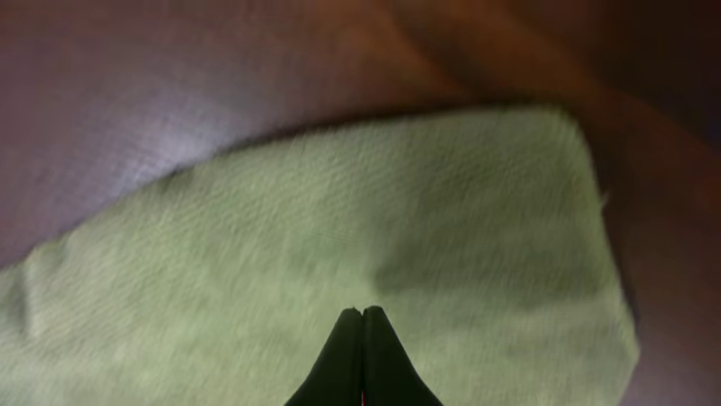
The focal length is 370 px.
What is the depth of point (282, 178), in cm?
10.4
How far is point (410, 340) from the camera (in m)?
0.121
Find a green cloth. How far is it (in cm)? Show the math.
Location: (424, 215)
Opposite edges: (28, 257), (611, 257)
Size in pixels = 611 - 28 = 583 px
Real size ≈ 18.1 cm
Distance from the camera = focal length · real size / size in pixels = 370 · 18.1 / 583 = 11.5 cm
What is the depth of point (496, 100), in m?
0.096
